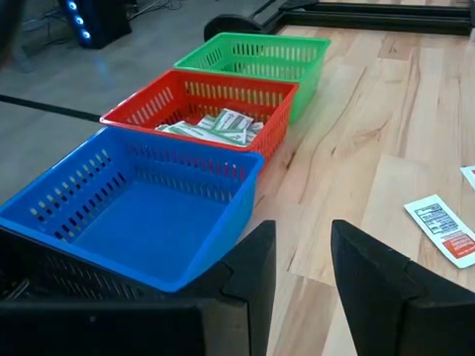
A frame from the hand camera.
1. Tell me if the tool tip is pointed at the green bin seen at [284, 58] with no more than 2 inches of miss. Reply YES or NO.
NO
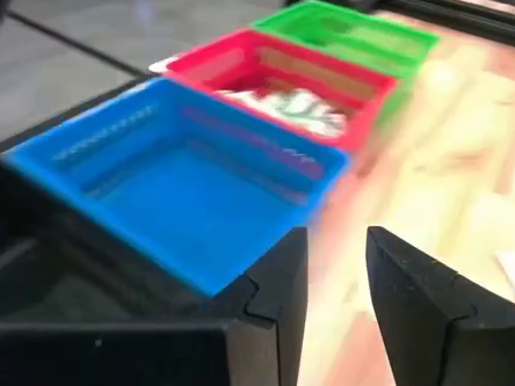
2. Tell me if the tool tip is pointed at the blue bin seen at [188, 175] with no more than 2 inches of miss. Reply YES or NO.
NO
